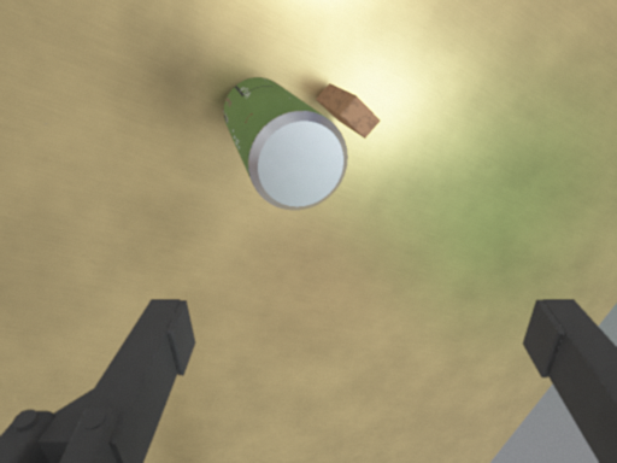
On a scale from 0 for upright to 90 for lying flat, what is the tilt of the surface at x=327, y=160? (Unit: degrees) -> 90 degrees
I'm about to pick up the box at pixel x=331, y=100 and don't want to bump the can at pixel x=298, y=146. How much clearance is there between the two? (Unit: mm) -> 21 mm
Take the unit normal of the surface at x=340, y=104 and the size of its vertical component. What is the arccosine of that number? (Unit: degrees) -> 89 degrees
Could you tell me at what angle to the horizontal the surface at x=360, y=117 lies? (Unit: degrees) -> 0 degrees
